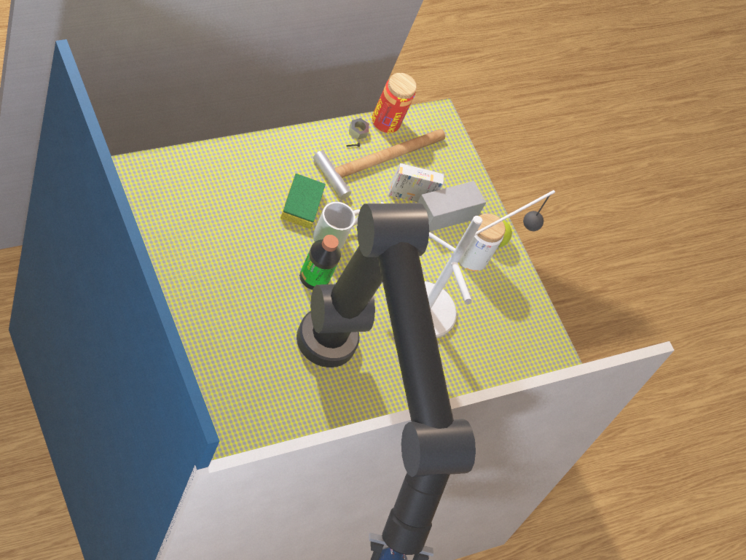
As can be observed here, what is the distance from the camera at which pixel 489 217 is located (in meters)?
3.19

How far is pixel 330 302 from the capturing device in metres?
2.92

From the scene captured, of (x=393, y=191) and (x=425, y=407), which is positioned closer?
(x=425, y=407)

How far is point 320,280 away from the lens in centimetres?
310.6

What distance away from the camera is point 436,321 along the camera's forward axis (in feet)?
10.37

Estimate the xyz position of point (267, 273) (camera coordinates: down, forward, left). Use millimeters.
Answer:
(-12, 3127, 209)

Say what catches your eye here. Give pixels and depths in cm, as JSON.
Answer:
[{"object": "sponge", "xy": [303, 201], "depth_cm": 320.5}, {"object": "ball", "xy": [533, 221], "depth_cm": 306.0}]

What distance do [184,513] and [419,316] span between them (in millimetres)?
518

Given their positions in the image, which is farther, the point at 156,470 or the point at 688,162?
the point at 688,162

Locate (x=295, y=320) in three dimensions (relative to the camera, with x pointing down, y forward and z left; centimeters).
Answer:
(7.9, 308.9, 15.1)

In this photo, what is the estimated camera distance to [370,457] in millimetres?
2801

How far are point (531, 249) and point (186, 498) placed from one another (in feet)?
5.81

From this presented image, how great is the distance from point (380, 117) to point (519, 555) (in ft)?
3.60

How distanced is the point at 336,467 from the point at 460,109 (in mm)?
1820

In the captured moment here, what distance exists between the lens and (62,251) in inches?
120.53

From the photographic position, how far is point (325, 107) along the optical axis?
3775 mm

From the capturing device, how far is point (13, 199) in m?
3.60

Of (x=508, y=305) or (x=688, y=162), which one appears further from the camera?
(x=688, y=162)
